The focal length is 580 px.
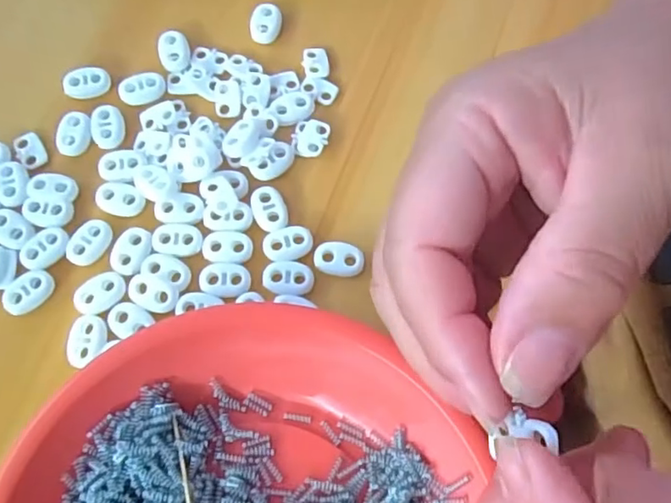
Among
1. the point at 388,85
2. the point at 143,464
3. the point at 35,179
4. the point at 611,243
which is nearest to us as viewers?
the point at 611,243

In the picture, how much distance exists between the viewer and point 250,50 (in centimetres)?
29.9

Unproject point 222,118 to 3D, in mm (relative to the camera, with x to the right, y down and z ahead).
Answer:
(-55, -65, 285)

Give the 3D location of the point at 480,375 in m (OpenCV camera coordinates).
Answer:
(0.031, 0.026, 0.123)

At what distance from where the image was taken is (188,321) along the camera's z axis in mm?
232

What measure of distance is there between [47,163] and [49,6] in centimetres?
9.8

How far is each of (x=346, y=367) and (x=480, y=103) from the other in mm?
136

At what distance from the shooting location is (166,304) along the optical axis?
254 mm

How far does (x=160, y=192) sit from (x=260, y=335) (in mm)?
82

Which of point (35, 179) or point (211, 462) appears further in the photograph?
point (35, 179)

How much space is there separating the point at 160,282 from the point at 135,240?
0.024m

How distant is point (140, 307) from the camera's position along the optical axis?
254 millimetres

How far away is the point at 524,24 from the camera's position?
1.033 ft

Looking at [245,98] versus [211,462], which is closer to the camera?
[211,462]

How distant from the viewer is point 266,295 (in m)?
0.257

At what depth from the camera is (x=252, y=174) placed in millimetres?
272

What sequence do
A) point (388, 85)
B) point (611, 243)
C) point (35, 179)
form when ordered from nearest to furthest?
point (611, 243)
point (35, 179)
point (388, 85)

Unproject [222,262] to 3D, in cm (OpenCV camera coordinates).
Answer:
(-5.0, 0.5, 26.0)

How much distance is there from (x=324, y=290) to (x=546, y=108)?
0.149 m

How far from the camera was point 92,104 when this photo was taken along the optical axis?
0.944 ft

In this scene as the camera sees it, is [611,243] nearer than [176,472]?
Yes

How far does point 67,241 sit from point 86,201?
0.070ft

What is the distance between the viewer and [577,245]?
4.65 inches
